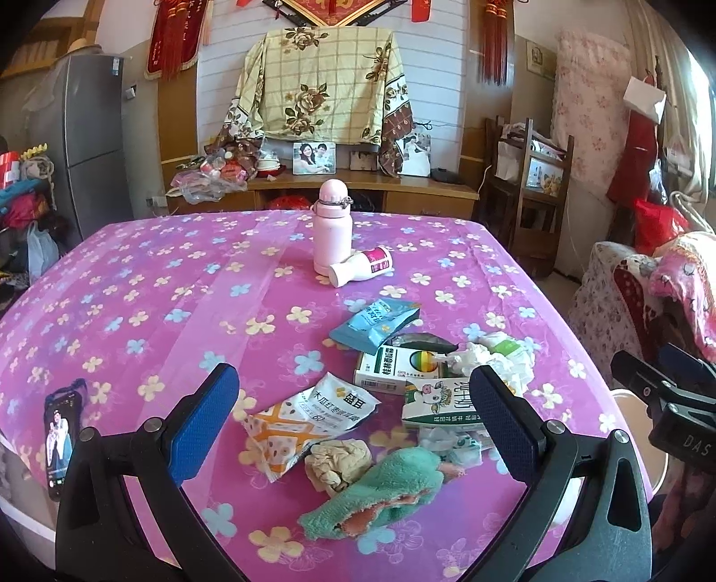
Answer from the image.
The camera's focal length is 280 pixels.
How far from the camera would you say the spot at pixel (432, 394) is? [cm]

Roughly 24.5 cm.

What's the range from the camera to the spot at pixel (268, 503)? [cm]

Roughly 18.3 cm.

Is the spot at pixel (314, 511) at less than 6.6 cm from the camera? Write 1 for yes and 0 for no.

0

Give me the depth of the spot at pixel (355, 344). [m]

Roughly 0.325 m.

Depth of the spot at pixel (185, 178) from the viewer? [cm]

Roughly 120.3 cm.

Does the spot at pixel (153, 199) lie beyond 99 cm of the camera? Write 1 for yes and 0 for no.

1

